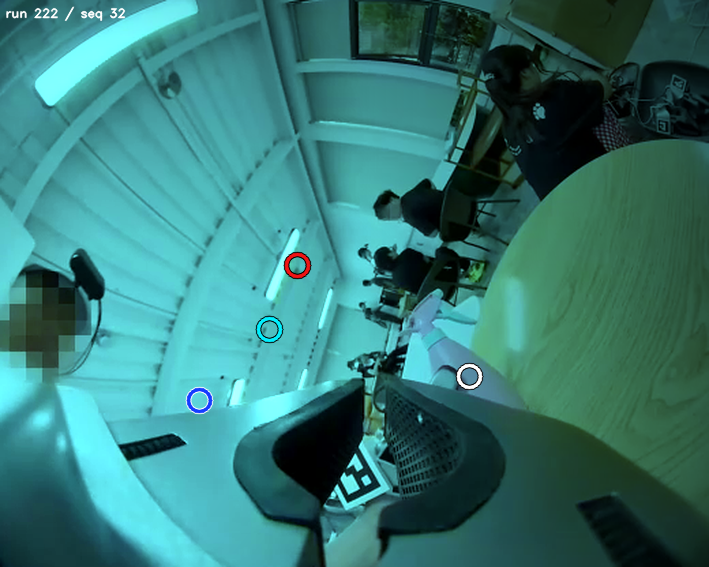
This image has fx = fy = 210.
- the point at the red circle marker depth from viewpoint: 3.45 m.
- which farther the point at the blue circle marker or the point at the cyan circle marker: The point at the cyan circle marker.
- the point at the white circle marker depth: 0.17 m.
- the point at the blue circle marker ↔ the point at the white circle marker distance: 3.04 m.
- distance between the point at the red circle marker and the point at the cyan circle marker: 1.20 m.
